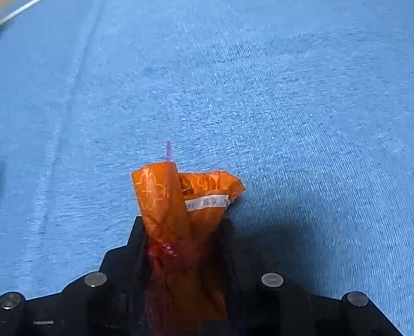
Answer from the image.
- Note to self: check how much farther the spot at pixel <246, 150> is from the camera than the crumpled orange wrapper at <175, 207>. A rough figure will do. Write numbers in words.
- seven centimetres
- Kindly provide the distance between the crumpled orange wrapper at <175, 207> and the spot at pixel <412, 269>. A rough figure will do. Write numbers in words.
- thirteen centimetres
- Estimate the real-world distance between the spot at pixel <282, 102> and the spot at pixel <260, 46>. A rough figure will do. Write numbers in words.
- seven centimetres
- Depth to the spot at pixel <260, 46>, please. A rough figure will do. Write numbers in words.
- twenty-three centimetres
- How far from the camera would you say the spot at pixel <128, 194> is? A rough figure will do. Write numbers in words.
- seventeen centimetres
